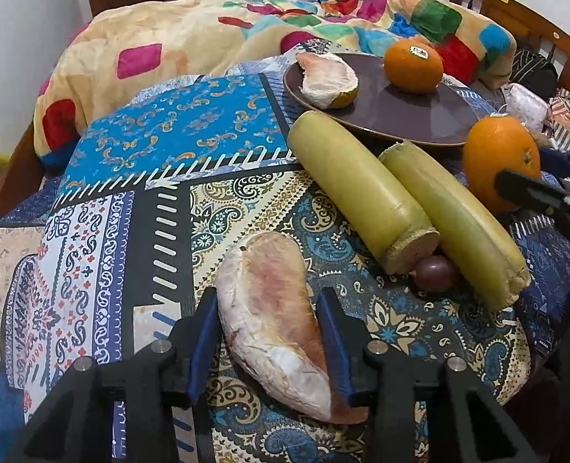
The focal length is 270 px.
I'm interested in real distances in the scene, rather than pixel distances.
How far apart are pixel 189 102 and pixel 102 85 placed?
0.34m

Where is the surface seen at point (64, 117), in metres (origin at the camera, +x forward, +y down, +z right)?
(0.382, -0.231, -0.445)

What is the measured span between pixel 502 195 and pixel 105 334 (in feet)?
0.75

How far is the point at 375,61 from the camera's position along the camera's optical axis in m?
0.27

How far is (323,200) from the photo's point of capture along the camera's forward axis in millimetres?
164

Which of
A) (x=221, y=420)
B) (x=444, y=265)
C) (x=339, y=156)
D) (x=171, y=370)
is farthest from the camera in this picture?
(x=339, y=156)

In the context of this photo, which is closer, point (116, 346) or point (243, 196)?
point (116, 346)

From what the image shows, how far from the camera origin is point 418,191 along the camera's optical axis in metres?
0.13

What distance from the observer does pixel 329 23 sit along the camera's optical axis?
501 mm

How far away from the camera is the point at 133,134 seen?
0.673ft

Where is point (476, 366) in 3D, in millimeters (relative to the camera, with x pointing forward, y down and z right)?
(102, 69, 99)

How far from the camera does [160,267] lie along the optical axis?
134mm

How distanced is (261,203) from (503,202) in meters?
0.15

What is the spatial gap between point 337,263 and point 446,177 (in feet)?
0.25

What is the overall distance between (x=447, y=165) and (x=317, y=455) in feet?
0.70

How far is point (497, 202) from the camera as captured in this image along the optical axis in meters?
0.13

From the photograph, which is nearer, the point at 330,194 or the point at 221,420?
the point at 221,420

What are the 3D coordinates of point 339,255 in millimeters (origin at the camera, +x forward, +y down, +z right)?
(142, 13, 29)

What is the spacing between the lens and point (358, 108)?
21.8cm

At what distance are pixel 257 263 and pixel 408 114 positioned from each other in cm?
20.6

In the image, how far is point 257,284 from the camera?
10.9 cm

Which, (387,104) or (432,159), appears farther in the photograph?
(387,104)

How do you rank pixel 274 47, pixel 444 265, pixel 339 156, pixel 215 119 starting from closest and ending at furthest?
pixel 444 265 < pixel 339 156 < pixel 215 119 < pixel 274 47
